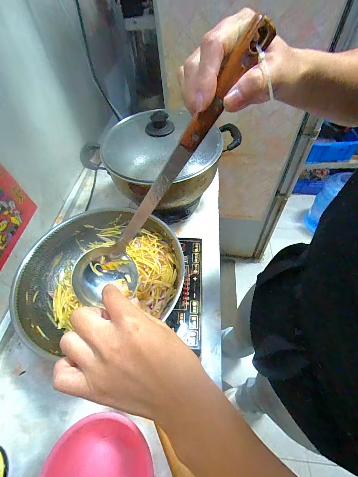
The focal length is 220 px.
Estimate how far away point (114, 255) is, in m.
0.19
